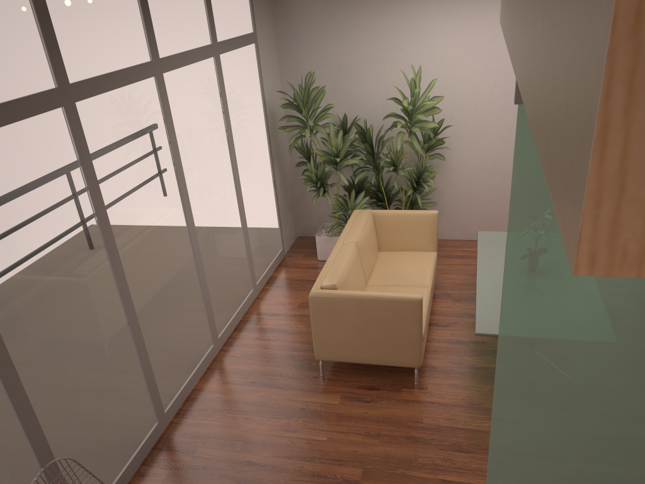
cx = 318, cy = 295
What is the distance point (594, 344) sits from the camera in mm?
1632

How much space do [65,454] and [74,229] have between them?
4.23 ft

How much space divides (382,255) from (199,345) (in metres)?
2.07

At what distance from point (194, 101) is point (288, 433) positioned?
2695mm

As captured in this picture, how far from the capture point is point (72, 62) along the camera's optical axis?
10.1ft

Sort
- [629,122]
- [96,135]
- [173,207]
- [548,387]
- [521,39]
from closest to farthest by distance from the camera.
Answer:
[629,122] < [521,39] < [548,387] < [96,135] < [173,207]

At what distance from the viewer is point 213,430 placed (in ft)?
13.7

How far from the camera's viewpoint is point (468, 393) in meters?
4.30

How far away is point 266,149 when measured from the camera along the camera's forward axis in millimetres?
6006

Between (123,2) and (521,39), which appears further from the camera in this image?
(123,2)

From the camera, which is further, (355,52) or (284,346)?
(355,52)

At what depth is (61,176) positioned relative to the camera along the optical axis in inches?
120

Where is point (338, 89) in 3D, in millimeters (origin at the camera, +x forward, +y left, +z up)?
(6245, -227, 2315)

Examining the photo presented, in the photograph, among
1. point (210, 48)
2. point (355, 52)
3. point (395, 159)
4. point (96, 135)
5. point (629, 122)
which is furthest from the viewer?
point (355, 52)

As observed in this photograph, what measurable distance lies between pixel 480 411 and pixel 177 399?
2.33m

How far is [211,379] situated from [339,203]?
8.39 feet

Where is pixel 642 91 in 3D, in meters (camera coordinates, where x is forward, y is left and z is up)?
(0.39, -0.23, 0.14)

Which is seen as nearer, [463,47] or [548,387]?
[548,387]

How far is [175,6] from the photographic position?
409 centimetres

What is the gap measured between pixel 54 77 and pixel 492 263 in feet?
12.0

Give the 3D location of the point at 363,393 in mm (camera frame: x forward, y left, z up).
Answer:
(4407, -354, -773)

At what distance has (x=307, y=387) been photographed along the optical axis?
453 centimetres

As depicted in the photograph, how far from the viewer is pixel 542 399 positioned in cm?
177
